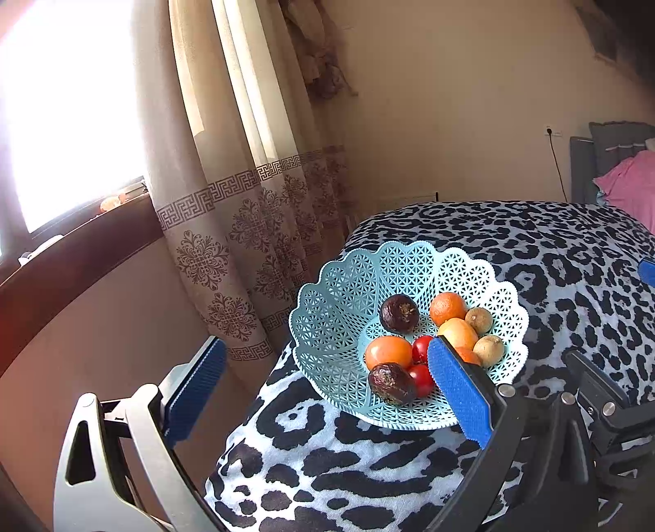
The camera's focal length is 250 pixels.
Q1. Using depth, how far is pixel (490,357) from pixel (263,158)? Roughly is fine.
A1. 79 centimeters

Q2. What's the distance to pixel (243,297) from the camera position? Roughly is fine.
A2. 58 centimeters

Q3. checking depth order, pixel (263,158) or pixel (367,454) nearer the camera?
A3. pixel (367,454)

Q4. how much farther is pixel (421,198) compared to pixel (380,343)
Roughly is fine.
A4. 138 centimeters

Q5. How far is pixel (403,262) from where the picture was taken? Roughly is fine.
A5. 29 centimeters

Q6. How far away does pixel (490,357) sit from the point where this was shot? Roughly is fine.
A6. 16 centimeters

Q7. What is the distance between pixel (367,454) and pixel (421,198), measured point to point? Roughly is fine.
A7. 169 centimeters

